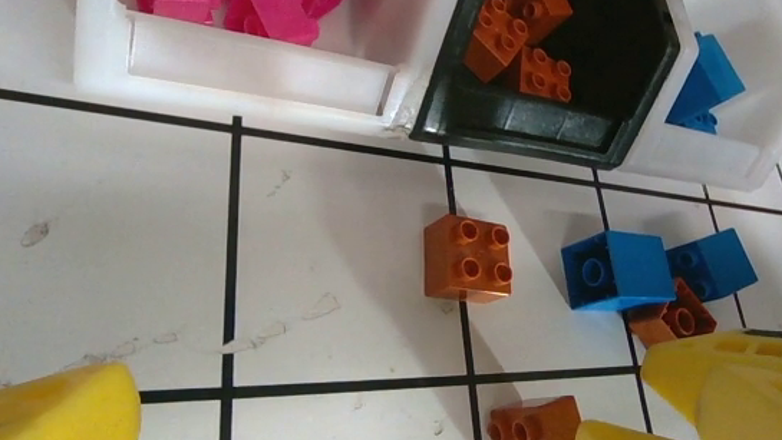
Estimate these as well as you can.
Input: In this photo, which edge of the blue brick at x=616, y=271 faces toward the orange lego at x=465, y=250: right or left?
Output: left
Input: Should a hand pushing the blue brick at x=616, y=271 toward the gripper rest on its right side, camera's view?
Output: yes
